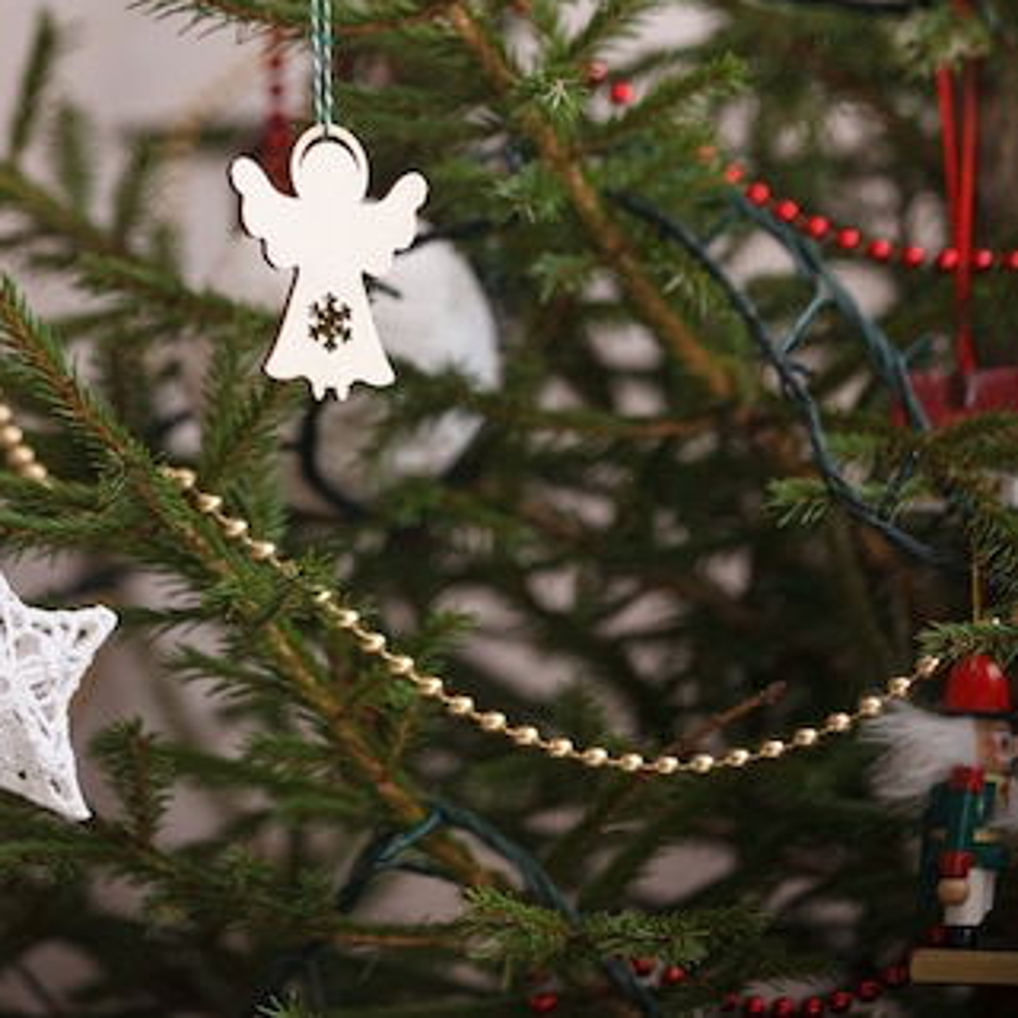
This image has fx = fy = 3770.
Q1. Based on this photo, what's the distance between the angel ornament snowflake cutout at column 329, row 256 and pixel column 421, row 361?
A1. 191 millimetres

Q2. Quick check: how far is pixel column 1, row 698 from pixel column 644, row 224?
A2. 242 millimetres

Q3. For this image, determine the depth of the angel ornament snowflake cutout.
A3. 931 millimetres

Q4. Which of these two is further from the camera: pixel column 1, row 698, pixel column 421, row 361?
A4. Pixel column 421, row 361

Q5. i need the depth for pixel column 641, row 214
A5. 1048 millimetres

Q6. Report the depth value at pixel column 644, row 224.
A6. 1059 millimetres

